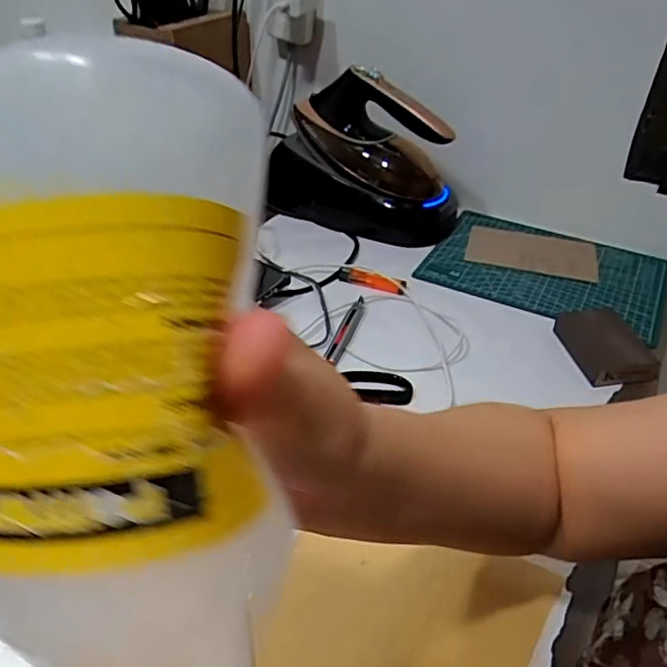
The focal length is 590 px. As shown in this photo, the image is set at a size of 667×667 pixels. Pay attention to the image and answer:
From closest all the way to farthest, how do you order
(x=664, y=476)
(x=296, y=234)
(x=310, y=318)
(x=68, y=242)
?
(x=68, y=242) → (x=664, y=476) → (x=310, y=318) → (x=296, y=234)

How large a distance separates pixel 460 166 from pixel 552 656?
0.644 m

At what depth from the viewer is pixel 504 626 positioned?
1.357 ft

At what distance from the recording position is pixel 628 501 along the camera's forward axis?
0.304 metres

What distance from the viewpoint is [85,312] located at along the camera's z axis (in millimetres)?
108

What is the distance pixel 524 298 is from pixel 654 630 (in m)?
0.536

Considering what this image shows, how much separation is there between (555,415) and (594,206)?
53.3 centimetres

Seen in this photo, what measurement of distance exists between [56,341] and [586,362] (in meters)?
0.609

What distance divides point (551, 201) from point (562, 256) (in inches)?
3.51

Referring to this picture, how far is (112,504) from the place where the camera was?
109mm

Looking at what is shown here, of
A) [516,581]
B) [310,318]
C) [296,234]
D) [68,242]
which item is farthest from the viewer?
[296,234]

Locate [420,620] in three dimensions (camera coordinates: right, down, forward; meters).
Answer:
(0.060, 0.198, 0.408)

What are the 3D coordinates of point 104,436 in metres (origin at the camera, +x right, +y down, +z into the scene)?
(-0.042, 0.019, 0.109)

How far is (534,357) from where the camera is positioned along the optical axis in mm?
654

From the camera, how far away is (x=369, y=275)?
0.756m

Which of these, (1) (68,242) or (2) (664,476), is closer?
(1) (68,242)

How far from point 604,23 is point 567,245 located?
11.53 inches

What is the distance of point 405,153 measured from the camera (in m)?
0.848

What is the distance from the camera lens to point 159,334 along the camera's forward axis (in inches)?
4.32

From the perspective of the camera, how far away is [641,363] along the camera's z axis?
0.618m

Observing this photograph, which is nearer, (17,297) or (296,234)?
(17,297)

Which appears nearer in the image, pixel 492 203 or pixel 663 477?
pixel 663 477

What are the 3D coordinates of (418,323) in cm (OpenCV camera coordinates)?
(10.0, -1.1, 69.8)
